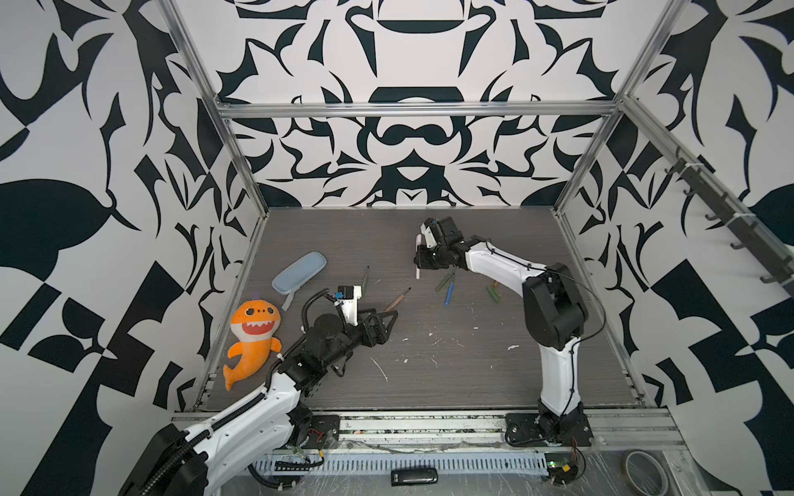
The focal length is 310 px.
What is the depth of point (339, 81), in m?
0.92
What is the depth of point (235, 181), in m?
1.10
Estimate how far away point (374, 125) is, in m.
1.02
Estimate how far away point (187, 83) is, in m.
0.88
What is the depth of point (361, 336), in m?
0.71
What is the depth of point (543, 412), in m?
0.68
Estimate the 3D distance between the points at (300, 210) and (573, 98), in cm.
102.9
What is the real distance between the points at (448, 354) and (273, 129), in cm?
89.7
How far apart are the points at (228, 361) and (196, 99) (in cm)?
74.0
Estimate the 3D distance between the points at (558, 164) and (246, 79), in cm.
107.2
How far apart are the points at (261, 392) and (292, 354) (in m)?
0.12
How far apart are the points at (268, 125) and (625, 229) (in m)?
1.16
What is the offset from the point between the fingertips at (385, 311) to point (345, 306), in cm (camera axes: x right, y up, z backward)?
-8.8, 2.8, 7.5
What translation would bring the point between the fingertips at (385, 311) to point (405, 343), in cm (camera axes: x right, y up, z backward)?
5.5, -11.3, -10.0
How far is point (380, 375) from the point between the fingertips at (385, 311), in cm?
18.9
